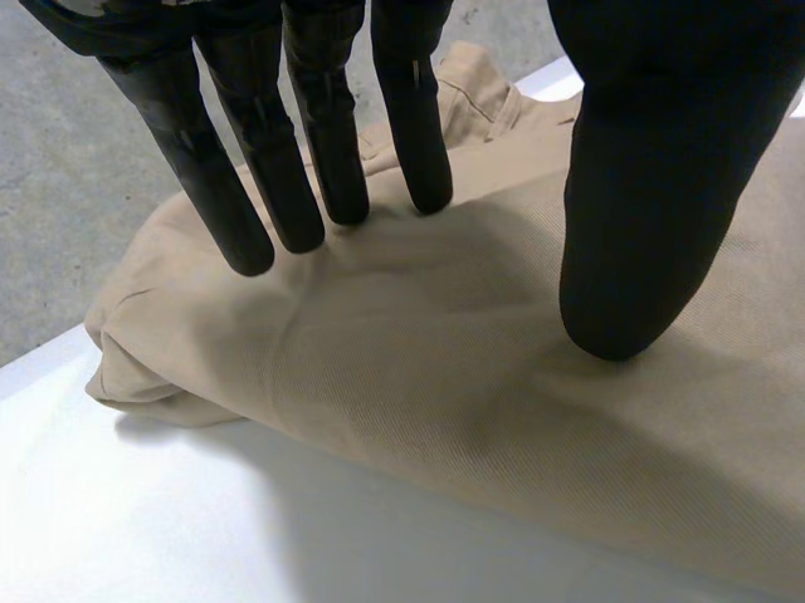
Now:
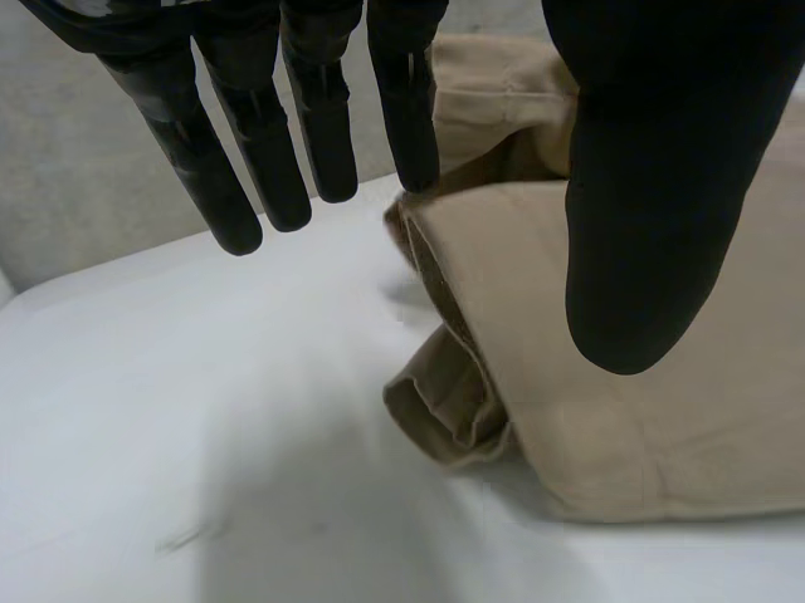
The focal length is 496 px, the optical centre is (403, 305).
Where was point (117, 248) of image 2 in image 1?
out of view
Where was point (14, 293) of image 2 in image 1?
out of view
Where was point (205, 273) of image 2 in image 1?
out of view
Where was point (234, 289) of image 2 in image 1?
out of view
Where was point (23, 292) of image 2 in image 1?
out of view
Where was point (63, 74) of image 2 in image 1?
out of view
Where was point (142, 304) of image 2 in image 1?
out of view
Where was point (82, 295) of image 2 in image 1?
out of view
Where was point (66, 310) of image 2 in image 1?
out of view
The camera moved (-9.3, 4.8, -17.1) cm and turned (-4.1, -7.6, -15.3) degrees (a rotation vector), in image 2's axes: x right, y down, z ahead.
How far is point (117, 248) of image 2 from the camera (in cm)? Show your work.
In image 1: out of view, so can't triangulate
Depth by eye ≈ 66.0 cm
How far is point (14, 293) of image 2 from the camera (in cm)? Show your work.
In image 1: out of view, so can't triangulate
Depth by eye ≈ 61.7 cm
